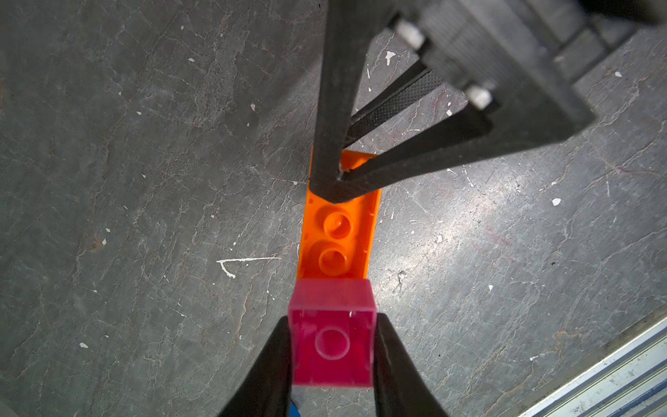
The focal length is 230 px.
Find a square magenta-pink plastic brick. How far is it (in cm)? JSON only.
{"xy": [332, 310], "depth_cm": 8.3}
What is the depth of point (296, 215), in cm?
23.6
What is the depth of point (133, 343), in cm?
27.1
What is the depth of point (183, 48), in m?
0.22
